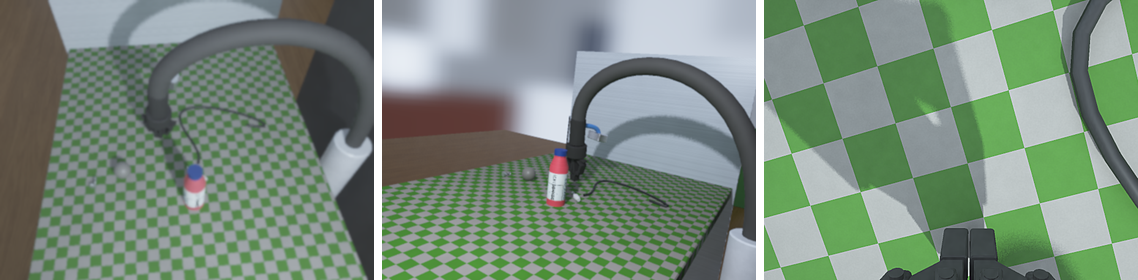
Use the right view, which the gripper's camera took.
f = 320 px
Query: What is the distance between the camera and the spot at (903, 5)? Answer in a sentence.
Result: The camera sees the spot at (903, 5) at a depth of 122 mm.
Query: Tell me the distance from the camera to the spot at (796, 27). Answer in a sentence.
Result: The camera sees the spot at (796, 27) at a depth of 130 mm.
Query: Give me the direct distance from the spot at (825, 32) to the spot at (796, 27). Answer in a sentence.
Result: The 3D distance between the spot at (825, 32) and the spot at (796, 27) comes to 12 mm.
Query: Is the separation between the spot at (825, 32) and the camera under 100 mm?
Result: No.
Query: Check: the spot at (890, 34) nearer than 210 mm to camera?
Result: Yes.
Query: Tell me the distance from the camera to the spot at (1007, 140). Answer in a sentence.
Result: Measured from the camera, the spot at (1007, 140) is 124 mm away.
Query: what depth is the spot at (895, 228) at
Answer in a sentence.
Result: In camera coordinates, the spot at (895, 228) has a depth of 136 mm.
